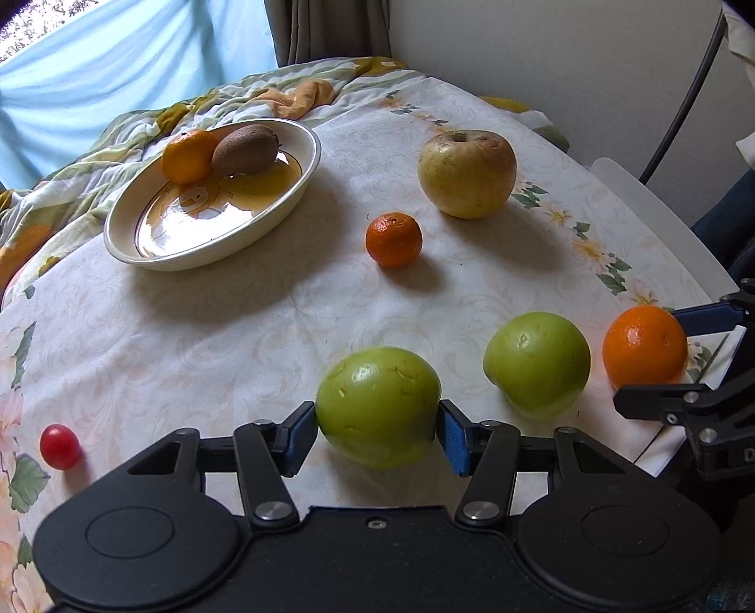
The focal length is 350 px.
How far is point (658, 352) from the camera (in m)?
0.138
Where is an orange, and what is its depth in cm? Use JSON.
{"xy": [644, 347], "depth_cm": 14.3}
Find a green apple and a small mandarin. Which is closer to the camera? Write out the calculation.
Green apple: pixel (378, 406), depth: about 12.1 cm
Small mandarin: pixel (394, 238), depth: about 20.2 cm
Compare the depths: 12.1 < 20.2
Answer: green apple
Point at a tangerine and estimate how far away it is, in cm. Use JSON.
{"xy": [188, 156], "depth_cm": 24.9}
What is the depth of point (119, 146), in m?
0.694
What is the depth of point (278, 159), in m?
0.280
